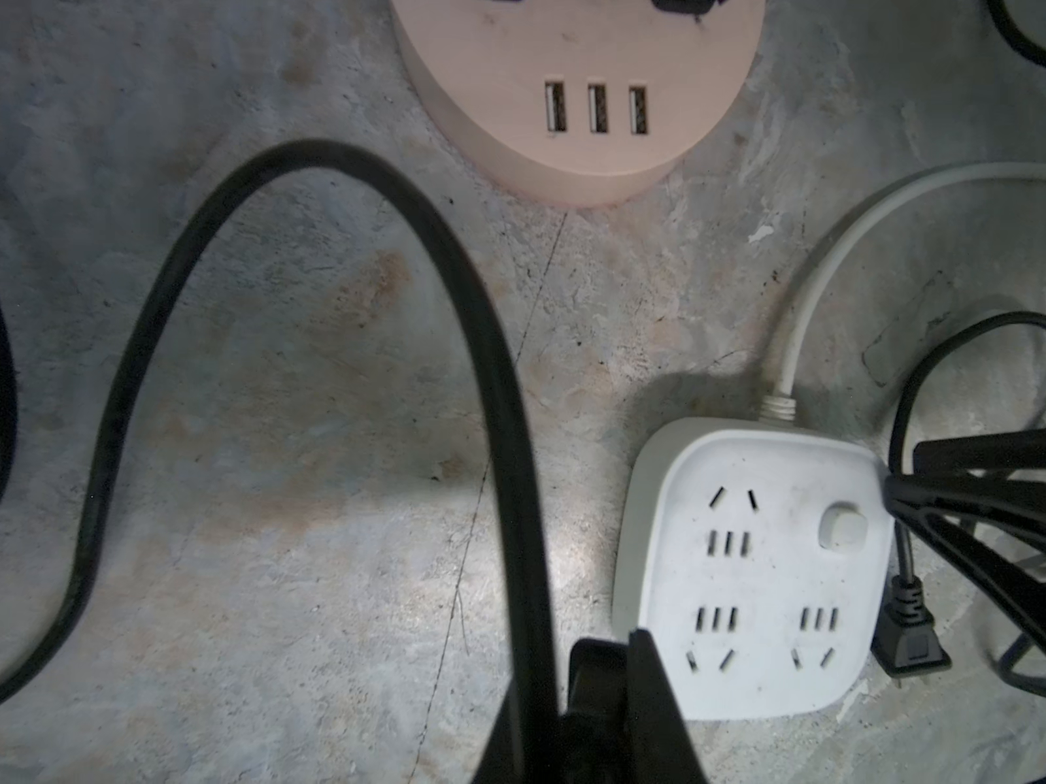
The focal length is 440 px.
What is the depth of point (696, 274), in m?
0.167
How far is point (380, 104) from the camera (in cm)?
13.7
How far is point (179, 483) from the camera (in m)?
0.136
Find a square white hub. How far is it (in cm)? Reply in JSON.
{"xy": [755, 575], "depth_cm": 15.2}
